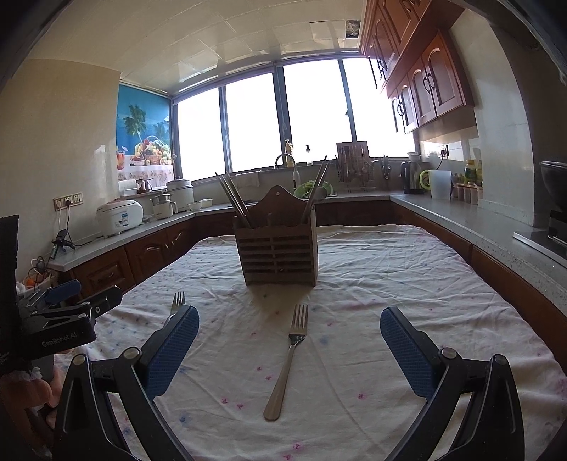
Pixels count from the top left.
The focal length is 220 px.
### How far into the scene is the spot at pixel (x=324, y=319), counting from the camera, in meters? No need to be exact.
0.3 m

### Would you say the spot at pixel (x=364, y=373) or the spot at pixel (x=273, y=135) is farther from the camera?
the spot at pixel (x=273, y=135)

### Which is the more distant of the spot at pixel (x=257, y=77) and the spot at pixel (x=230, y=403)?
the spot at pixel (x=257, y=77)

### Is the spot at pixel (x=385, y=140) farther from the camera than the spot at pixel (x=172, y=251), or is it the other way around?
the spot at pixel (x=385, y=140)

